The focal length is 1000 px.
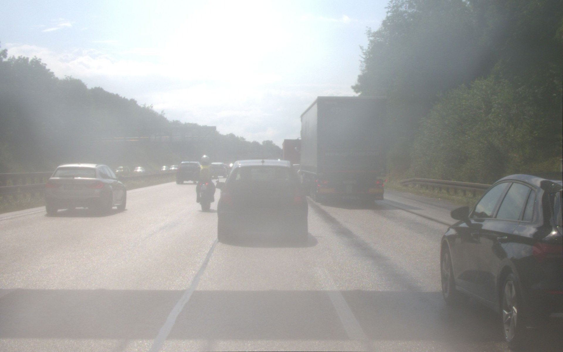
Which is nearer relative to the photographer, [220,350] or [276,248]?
[220,350]

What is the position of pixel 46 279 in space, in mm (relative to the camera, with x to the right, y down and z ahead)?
(-3013, 1376, 13000)

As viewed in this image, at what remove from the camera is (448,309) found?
409 inches

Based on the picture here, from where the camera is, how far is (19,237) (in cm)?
1970

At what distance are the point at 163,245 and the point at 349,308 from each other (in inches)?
315

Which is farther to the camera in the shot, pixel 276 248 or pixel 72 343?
pixel 276 248

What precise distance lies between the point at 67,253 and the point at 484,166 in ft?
125

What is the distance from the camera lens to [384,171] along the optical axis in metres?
36.8

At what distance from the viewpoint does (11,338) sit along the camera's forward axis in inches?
345

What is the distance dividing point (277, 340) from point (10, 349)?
88.2 inches

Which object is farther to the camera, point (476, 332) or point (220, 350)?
point (476, 332)

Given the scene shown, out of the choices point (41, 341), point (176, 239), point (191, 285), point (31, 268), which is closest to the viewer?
point (41, 341)

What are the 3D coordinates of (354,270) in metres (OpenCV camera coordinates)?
(1.06, 1.37, 14.21)

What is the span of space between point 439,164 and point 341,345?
192 feet

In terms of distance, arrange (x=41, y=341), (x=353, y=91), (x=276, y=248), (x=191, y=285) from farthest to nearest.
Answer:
(x=353, y=91) > (x=276, y=248) > (x=191, y=285) > (x=41, y=341)

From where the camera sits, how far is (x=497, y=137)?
4949 cm

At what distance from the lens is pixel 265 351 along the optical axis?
8107mm

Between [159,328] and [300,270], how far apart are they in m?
5.26

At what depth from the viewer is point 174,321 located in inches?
382

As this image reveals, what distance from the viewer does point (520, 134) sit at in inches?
1847

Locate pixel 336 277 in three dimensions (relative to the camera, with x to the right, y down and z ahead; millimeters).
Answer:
(752, 1389, 13347)

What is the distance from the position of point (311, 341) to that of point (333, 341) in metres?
0.19

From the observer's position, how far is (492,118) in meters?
55.4
